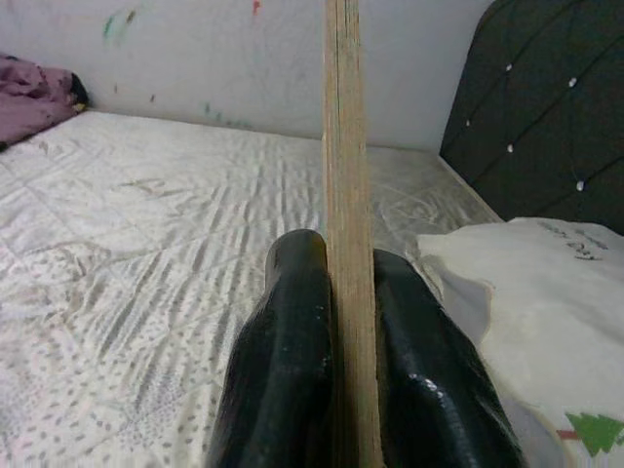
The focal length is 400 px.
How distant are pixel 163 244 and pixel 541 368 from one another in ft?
2.017

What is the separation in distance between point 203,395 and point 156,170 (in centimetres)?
68.3

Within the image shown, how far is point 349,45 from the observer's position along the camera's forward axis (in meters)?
0.103

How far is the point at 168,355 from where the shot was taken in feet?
1.678

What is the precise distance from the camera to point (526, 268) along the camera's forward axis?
0.553 metres

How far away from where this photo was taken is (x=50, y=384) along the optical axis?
0.455 m

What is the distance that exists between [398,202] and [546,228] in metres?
0.430

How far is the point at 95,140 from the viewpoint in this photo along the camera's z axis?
111.2cm

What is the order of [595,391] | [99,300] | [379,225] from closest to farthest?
[595,391], [99,300], [379,225]

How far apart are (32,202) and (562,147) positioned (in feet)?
3.599

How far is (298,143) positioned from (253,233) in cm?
62.4

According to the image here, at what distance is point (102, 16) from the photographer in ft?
4.069

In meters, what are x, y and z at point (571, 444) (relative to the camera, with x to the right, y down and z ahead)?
(0.249, 0.202, 0.376)

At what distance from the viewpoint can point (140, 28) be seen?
4.124 ft

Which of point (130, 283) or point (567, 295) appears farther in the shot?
point (130, 283)

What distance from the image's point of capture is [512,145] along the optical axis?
1005mm

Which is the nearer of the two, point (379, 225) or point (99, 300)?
point (99, 300)

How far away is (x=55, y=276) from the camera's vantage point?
613 millimetres

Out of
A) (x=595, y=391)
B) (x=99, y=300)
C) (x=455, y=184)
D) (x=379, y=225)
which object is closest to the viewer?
(x=595, y=391)

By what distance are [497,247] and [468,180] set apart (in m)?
0.632

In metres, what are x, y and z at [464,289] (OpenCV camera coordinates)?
(0.233, 0.087, 0.600)

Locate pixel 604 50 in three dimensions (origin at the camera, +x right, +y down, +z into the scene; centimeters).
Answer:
(56.2, -34.7, 75.4)
